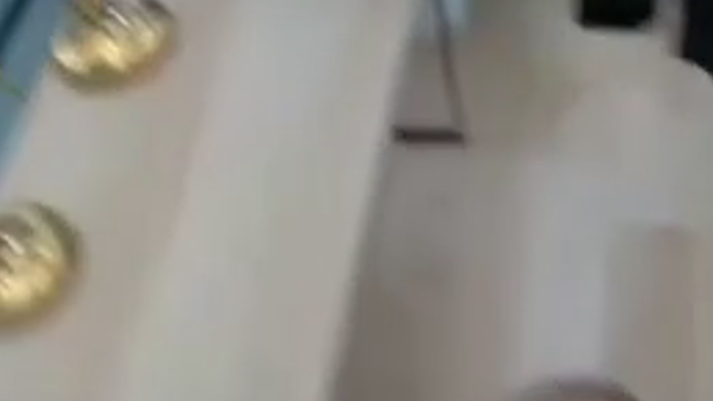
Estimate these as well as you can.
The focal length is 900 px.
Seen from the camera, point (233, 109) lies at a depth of 0.435 m.
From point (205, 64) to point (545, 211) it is 0.216 m.
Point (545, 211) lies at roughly 0.535 m from the camera.
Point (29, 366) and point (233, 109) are 0.150 m apart.
